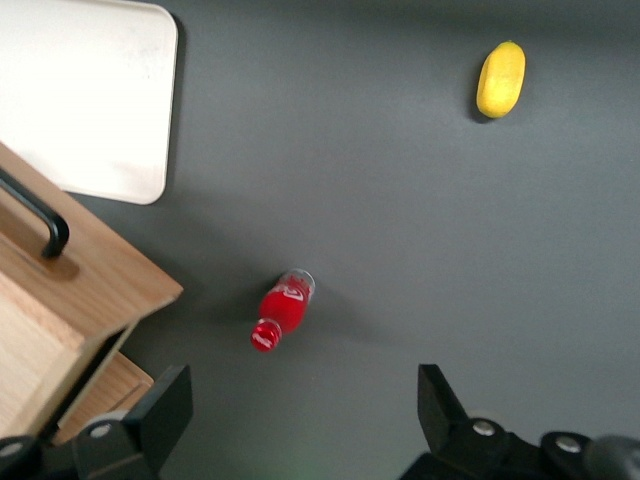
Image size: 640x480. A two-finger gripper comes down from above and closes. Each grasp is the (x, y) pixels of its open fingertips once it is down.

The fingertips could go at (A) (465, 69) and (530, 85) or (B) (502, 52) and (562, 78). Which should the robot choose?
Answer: A

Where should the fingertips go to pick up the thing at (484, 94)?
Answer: [[470, 79], [523, 85]]

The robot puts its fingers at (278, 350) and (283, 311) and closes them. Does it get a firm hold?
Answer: Yes

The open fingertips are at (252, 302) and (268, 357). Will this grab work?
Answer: Yes

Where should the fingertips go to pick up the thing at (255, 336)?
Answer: [[249, 317], [289, 339]]

